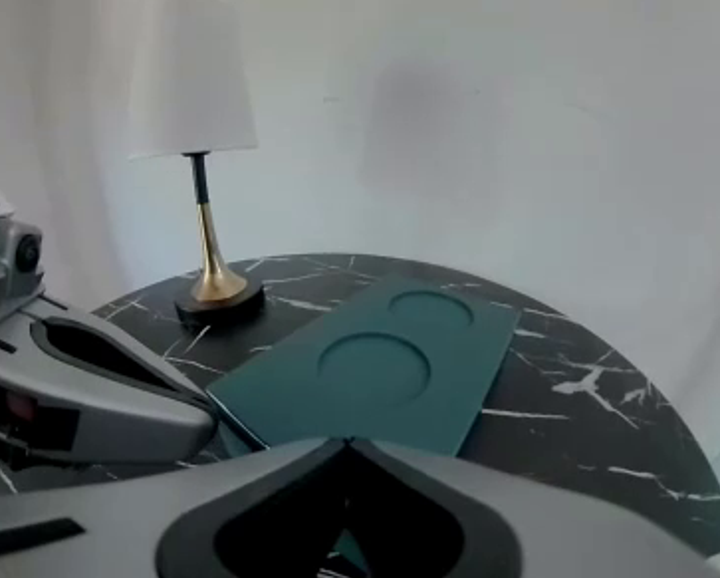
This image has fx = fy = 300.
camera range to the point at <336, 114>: 50 cm
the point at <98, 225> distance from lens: 82 cm
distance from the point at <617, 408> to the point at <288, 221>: 62 cm
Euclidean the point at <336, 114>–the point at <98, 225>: 92 cm
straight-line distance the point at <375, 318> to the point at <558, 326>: 29 cm
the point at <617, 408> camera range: 24 cm
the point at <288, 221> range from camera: 61 cm
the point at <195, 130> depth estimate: 26 cm
